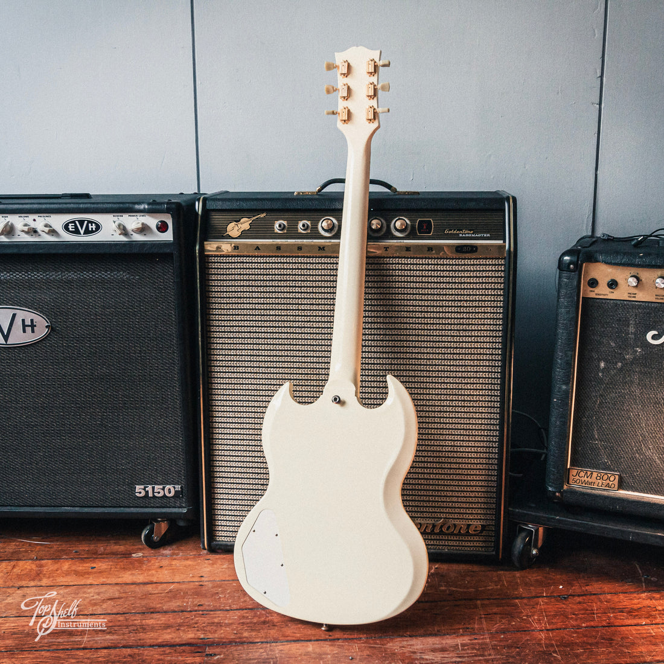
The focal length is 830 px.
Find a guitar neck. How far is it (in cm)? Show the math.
Location: (354, 200)
Endpoints: (357, 394), (360, 46)
Span in pixels = sqrt((360 - 357)^2 + (394 - 46)^2) = 348 px
Real span ≈ 61.3 cm
Distance = focal length * real span / span in pixels = 830 * 61.3 / 348 = 146.2 cm
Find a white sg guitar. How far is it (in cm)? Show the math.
Location: (338, 440)
Endpoints: (326, 620), (362, 51)
Span in pixels = sqrt((362 - 326)^2 + (620 - 51)^2) = 570 px
Real span ≈ 97.0 cm
Distance = focal length * real span / span in pixels = 830 * 97.0 / 570 = 141.2 cm
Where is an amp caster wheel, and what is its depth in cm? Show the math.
Location: (527, 545)
Endpoints: (518, 568), (535, 526)
Span in pixels = sqrt((535 - 518)^2 + (568 - 526)^2) = 45 px
Real span ≈ 8.6 cm
Distance = focal length * real span / span in pixels = 830 * 8.6 / 45 = 158.6 cm
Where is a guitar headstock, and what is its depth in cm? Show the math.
Location: (358, 91)
Endpoints: (358, 46), (358, 138)
Span in pixels = 138 - 46 = 92 px
Real span ≈ 16.3 cm
Distance = focal length * real span / span in pixels = 830 * 16.3 / 92 = 147.1 cm
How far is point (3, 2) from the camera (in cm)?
186.0
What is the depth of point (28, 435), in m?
1.602
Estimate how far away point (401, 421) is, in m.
1.392
